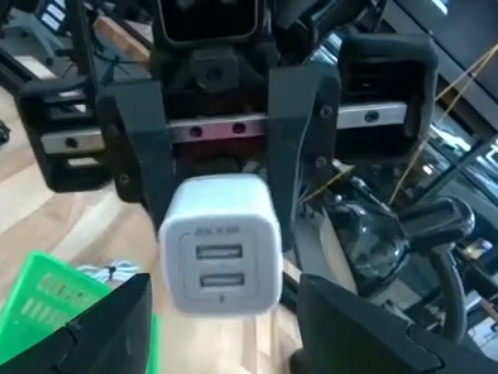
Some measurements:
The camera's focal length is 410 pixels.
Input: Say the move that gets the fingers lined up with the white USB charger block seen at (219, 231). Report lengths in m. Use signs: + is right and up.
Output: [-0.004, +0.018]
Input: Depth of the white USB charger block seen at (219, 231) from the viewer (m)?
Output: 0.103
